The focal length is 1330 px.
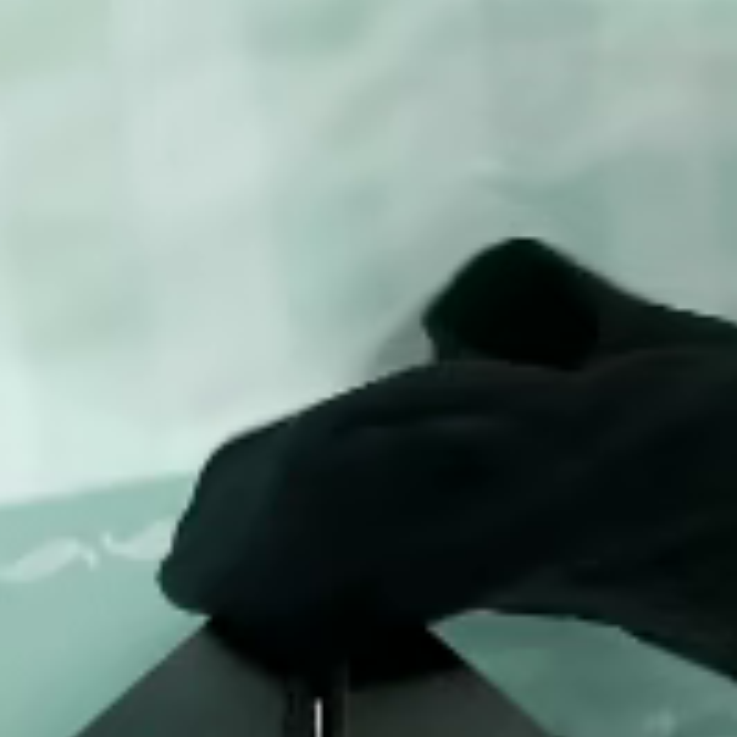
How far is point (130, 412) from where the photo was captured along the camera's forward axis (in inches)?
15.51

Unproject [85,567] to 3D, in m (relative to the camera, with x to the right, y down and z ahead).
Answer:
(-0.084, 0.059, 0.392)

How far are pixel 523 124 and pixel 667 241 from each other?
0.214ft

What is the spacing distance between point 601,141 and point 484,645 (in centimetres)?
17.0

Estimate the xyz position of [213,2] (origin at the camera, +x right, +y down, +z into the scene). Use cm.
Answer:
(-4.6, -10.8, 39.5)

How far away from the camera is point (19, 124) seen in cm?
37.9

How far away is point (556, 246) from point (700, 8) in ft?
0.310

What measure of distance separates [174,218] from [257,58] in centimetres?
5.4

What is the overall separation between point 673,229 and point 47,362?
212 mm

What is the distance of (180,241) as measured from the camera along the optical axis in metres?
0.396

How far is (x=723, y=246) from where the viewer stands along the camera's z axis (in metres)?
0.459

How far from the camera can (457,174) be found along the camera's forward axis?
424 mm

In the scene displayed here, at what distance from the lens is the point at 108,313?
390mm

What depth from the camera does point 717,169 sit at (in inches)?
17.95

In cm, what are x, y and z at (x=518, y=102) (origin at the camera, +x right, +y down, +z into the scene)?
(4.8, -8.5, 42.9)

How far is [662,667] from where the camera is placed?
0.462 metres

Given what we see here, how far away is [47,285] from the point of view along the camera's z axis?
384 mm

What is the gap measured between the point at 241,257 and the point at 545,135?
0.109 meters
